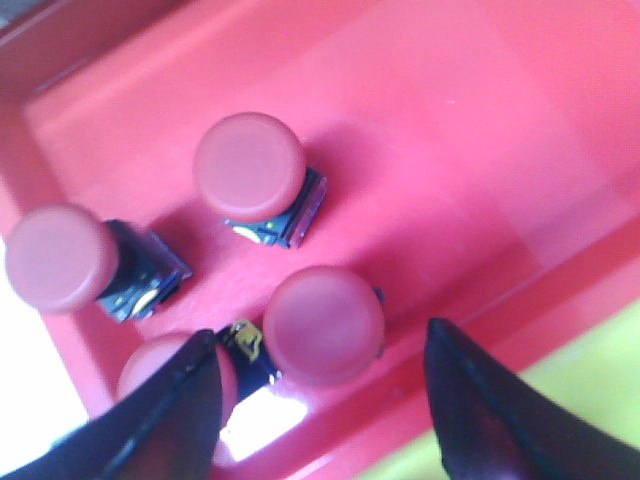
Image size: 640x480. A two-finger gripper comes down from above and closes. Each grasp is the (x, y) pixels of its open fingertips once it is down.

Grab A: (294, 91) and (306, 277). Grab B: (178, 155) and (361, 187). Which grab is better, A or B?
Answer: B

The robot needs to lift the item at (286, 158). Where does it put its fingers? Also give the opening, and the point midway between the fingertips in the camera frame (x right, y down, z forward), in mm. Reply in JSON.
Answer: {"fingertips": [[204, 236], [323, 136]], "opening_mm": 62, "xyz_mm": [-21, -17, 195]}

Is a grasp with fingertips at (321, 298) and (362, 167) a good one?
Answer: No

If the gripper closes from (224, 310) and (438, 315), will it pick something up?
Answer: Yes

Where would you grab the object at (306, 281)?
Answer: [[304, 245], [355, 405]]

